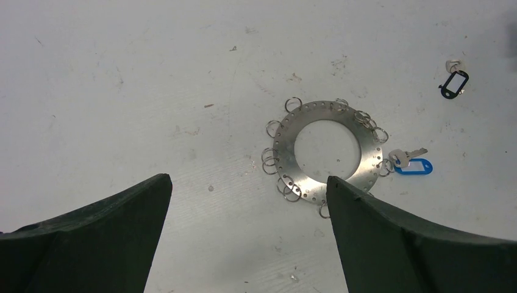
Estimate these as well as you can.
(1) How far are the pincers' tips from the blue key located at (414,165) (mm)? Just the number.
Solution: 285
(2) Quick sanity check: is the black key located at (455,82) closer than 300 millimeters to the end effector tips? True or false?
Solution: false
